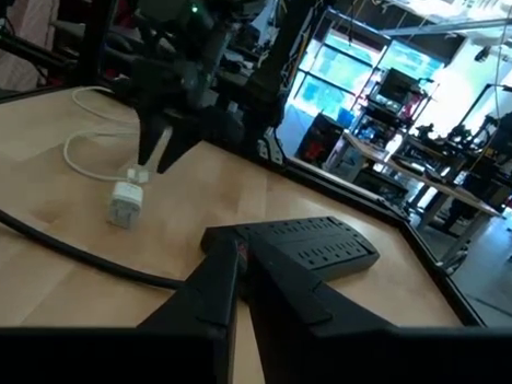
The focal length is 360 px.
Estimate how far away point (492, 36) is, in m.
4.688
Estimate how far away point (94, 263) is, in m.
0.299
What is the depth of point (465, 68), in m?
4.916
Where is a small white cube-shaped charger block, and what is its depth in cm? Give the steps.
Position in the image: (128, 193)
Edges: (119, 226), (132, 184)
Apparent span = sqrt((132 - 119)**2 + (226 - 184)**2) = 44 px
True span ~ 4.5 cm
Distance = focal length * true span / apparent span = 360 * 4.5 / 44 = 36.8 cm
